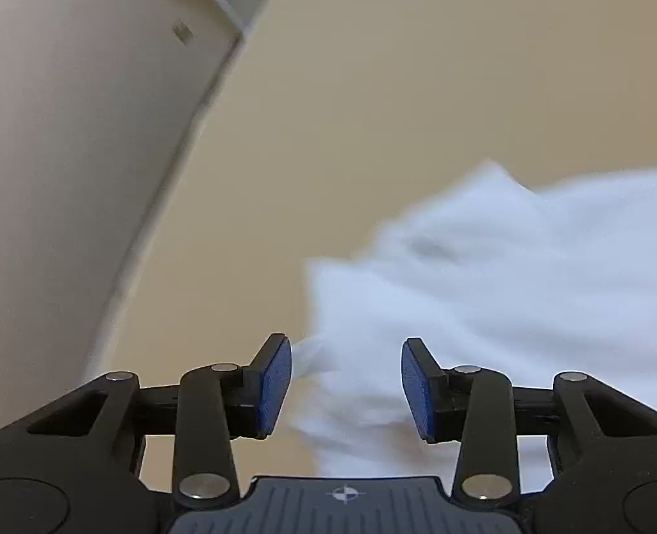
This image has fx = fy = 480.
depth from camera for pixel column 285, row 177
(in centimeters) 53.7
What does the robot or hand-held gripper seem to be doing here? It seems to be handling or reaching for a piece of white fabric on a tan surface.
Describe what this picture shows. A black gripper with blue pads on its two fingers is open in front of a crumpled white cloth lying on a tan surface, with a grey area at the left.
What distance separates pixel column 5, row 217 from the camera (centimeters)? 117.3
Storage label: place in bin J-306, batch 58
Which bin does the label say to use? Bin J-306
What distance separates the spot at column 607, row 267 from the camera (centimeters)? 26.4
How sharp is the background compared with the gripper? Blurry, while the gripper is fairly sharp
